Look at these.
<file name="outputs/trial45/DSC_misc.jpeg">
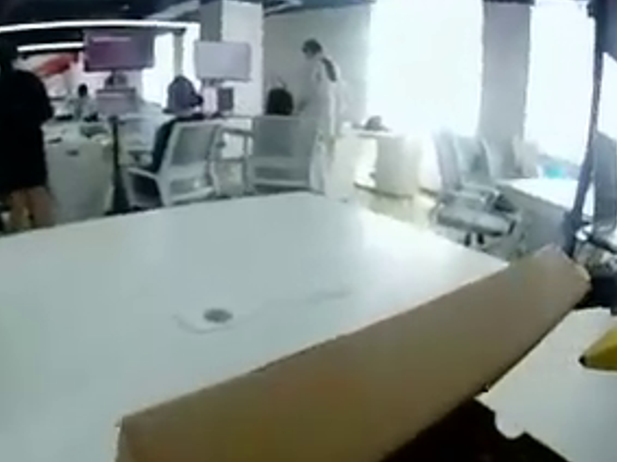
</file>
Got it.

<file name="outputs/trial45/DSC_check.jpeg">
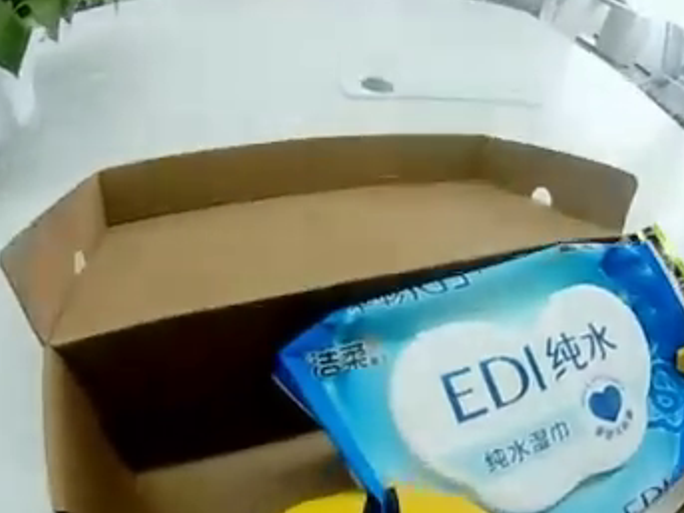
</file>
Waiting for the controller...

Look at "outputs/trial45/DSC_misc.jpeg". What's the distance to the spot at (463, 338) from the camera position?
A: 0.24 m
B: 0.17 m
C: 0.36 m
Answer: B
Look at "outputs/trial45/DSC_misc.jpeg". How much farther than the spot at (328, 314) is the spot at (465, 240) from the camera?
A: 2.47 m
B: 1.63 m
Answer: A
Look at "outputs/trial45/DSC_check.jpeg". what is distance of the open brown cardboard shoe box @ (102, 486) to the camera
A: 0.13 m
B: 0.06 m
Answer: A
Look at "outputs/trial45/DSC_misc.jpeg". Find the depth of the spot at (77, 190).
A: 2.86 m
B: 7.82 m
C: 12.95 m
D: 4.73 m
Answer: A
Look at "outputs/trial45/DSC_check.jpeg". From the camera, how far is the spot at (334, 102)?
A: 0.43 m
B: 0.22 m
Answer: A
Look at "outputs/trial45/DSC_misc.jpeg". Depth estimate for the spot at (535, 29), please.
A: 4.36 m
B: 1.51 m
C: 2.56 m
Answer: A
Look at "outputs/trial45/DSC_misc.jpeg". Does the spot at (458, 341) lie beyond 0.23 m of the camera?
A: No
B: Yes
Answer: A
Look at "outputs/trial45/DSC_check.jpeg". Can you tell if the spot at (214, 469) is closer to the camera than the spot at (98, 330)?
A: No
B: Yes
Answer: A
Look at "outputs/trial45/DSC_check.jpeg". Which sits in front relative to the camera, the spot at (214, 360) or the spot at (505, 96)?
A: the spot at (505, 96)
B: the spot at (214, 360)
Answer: B
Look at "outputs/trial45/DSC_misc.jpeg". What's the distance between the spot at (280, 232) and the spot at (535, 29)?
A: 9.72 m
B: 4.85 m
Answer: B
